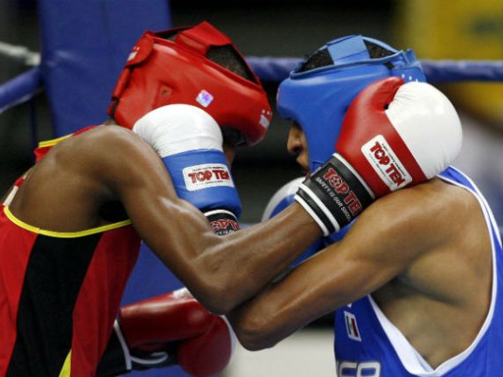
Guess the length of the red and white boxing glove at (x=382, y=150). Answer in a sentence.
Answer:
I'd guess 0.3 m.
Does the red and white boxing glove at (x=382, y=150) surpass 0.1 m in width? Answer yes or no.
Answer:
yes
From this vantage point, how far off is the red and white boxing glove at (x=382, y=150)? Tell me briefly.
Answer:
2.2 m or so.
